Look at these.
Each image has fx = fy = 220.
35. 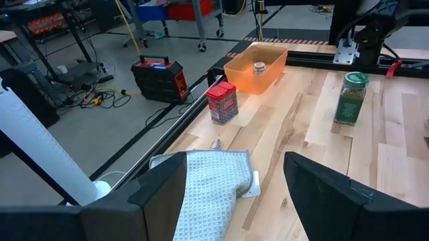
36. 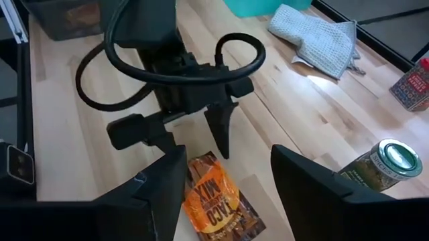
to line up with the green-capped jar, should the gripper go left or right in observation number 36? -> right
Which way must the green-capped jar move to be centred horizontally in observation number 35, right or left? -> left
